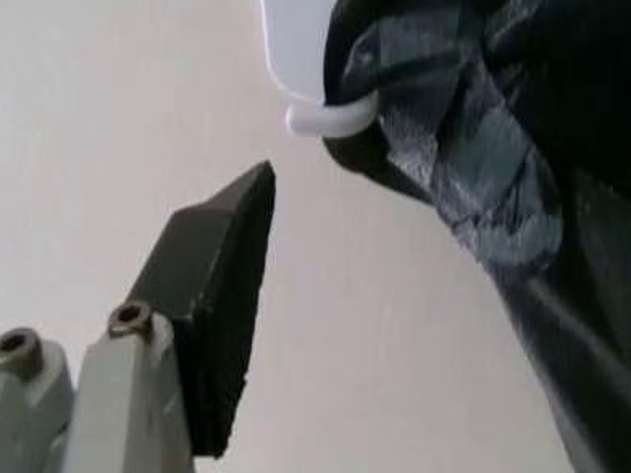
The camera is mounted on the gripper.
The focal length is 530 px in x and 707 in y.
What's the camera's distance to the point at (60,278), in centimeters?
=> 36.3 centimeters
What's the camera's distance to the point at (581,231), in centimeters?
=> 11.7 centimeters
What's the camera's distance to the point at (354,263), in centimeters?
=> 23.6 centimeters
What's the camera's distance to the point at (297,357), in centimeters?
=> 30.6 centimeters
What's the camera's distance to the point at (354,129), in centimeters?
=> 14.2 centimeters
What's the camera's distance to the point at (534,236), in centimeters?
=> 12.1 centimeters
